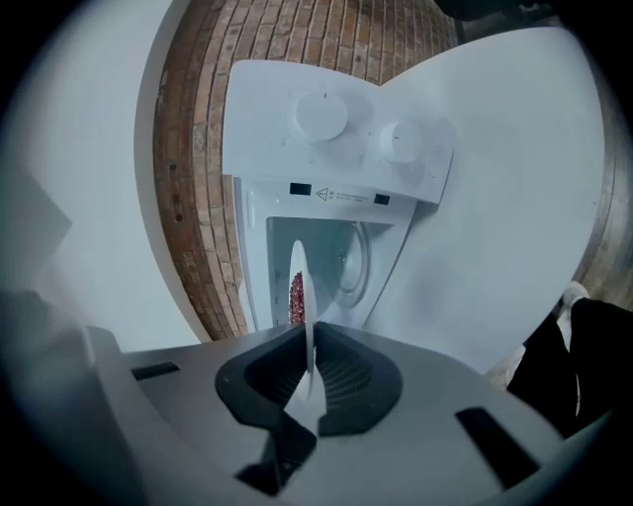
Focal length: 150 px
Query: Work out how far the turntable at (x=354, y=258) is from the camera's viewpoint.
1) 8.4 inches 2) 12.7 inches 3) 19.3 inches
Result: 2)
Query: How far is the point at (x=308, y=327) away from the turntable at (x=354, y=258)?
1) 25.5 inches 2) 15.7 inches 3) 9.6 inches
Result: 3)
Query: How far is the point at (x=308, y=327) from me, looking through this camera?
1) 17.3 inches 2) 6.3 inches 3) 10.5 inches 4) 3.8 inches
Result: 4)
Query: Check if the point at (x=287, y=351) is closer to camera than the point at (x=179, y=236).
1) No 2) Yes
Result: 2)
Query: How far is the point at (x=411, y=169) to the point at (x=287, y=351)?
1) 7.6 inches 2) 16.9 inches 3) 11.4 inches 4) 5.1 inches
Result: 1)
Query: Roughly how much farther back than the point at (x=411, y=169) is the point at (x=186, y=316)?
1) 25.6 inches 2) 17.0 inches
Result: 2)
